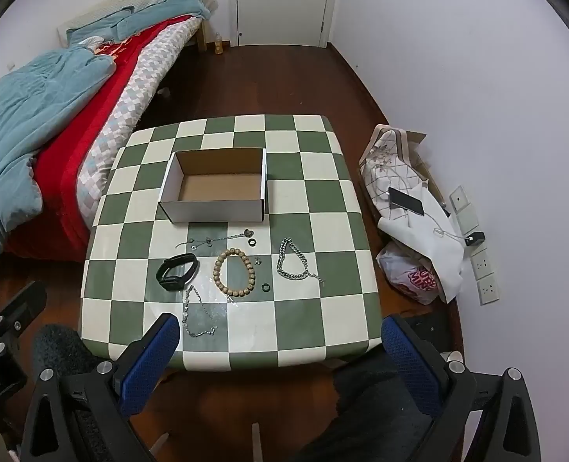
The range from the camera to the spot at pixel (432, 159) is 90 centimeters.
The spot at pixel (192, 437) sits 55 centimeters from the camera.
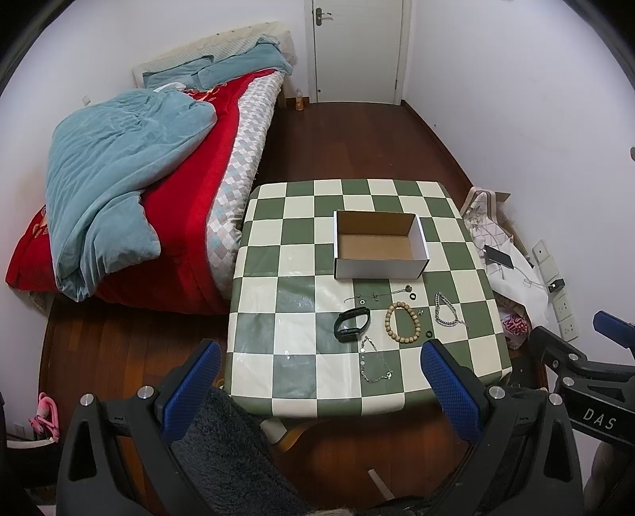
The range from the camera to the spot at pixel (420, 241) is 47 centimeters.
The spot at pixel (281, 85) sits 137 centimeters from the camera.
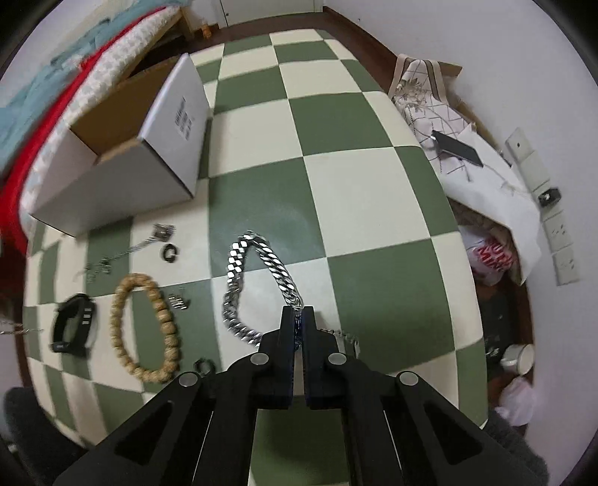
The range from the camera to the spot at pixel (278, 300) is 14 centimeters.
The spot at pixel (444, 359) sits 12 centimeters from the camera.
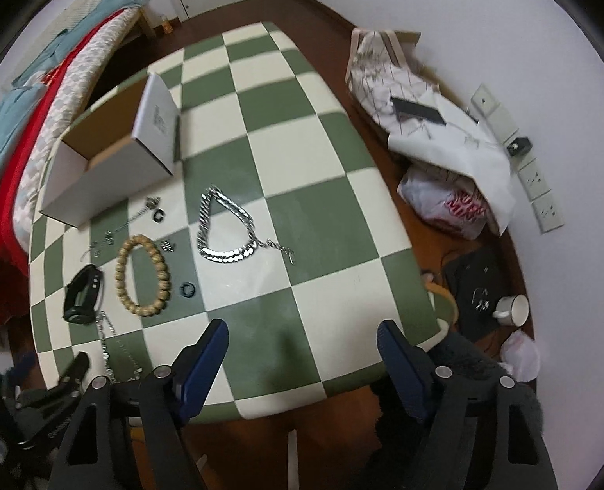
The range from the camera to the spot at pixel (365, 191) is 21 centimeters.
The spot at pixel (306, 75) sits 25 centimeters from the camera.
